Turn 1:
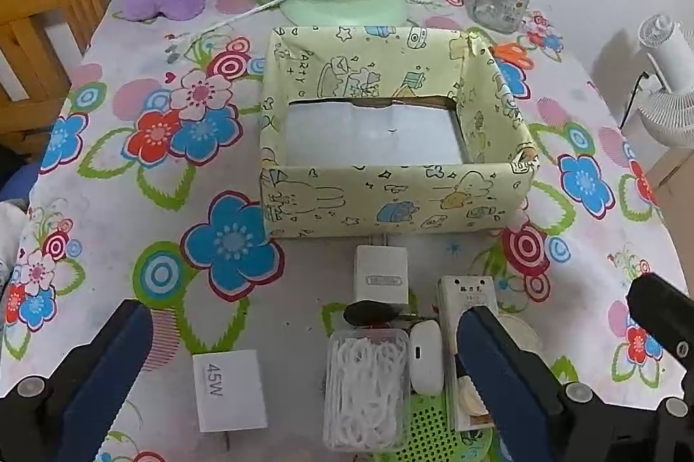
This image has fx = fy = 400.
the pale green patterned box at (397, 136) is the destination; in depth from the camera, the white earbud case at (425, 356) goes farther
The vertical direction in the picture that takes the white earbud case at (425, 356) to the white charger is up.
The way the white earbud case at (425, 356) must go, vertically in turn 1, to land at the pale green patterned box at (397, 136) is up.
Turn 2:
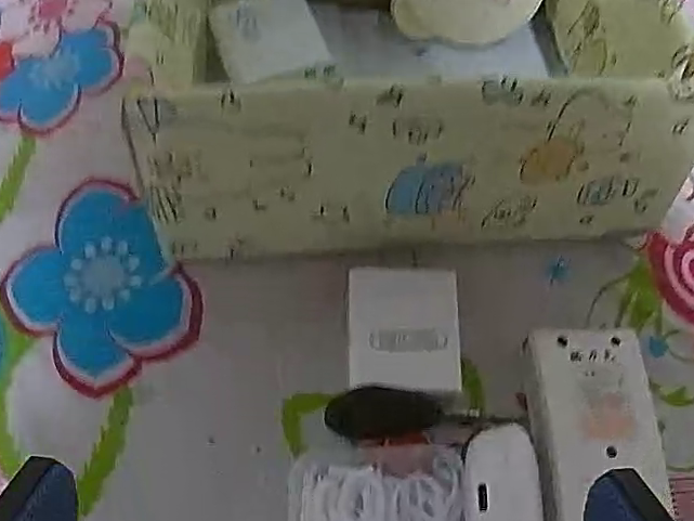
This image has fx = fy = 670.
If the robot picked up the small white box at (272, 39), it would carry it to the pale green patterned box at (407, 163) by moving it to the right in the frame.
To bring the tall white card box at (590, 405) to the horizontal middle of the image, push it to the left.
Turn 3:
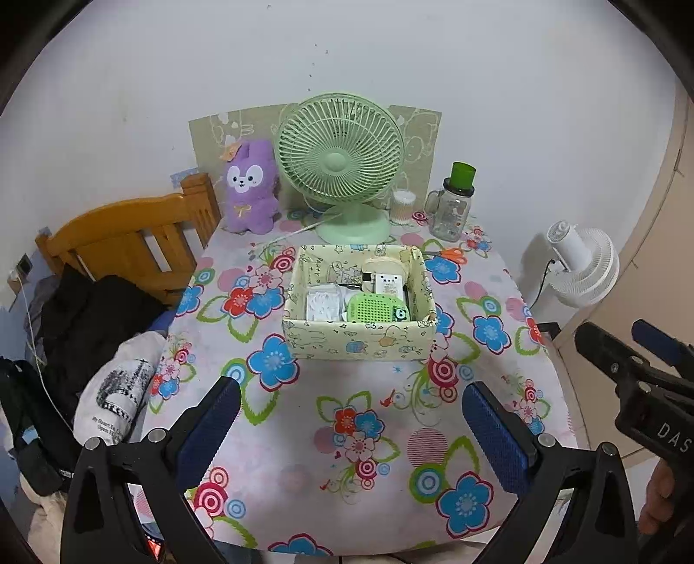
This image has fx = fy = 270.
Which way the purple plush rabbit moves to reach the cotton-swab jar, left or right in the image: right.
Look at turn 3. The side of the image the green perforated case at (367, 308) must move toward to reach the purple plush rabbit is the left.
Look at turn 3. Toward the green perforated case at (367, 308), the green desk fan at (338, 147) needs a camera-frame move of 0.043m right, 0.244m down and 0.027m forward.
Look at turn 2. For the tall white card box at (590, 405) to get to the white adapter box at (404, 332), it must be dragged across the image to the left.
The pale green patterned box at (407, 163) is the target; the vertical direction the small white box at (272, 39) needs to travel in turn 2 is down.
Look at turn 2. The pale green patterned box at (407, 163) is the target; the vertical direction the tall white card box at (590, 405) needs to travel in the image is up.
